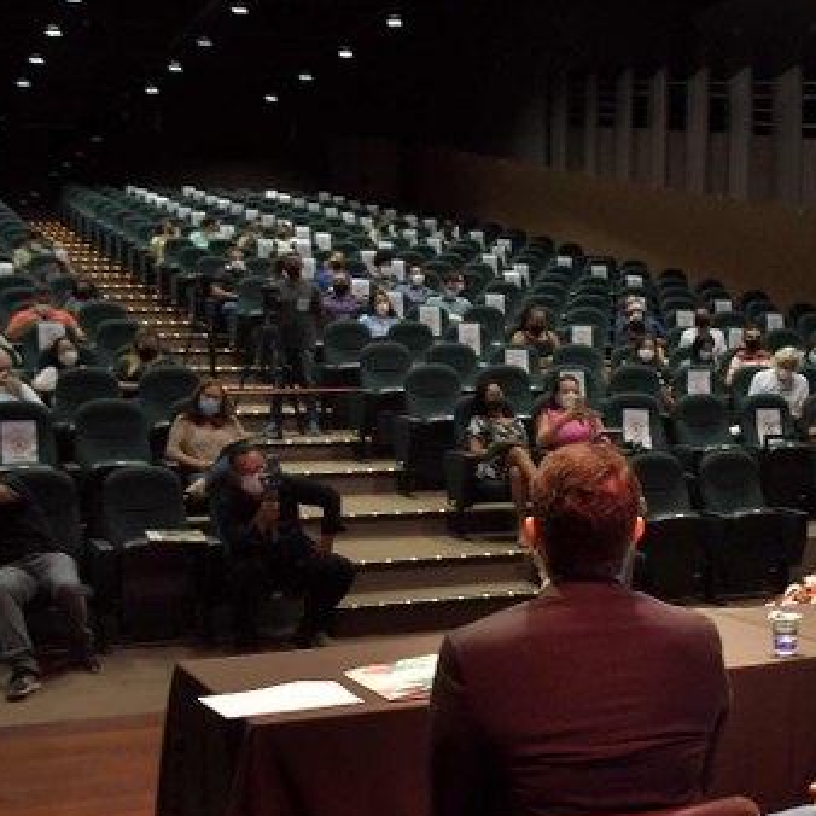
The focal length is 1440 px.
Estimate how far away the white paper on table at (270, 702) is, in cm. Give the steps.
Opposite edges: (206, 707), (349, 689)
Physical size ≈ 31.4 cm
Size in the image = √((349 − 206)² + (707 − 689)²) = 144 px
Distance = focal length × physical size ÷ size in the image = 1440 × 31.4 ÷ 144 = 314.0 cm
